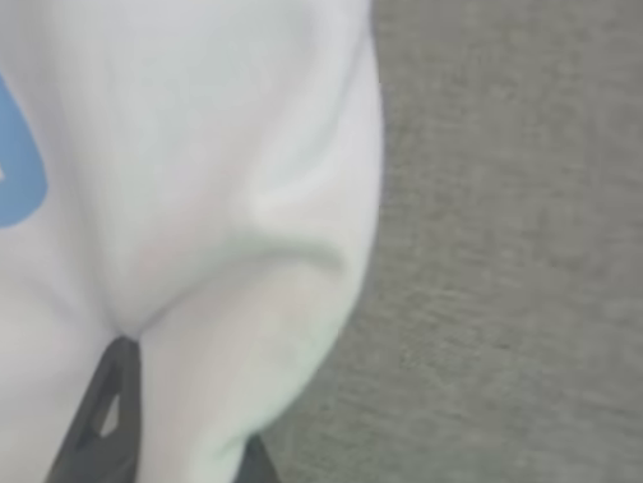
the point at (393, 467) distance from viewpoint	13 cm
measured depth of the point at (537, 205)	14 cm
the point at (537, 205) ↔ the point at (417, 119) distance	3 cm
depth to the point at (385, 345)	13 cm
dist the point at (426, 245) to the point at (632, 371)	4 cm
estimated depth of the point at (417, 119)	14 cm
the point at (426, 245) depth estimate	14 cm
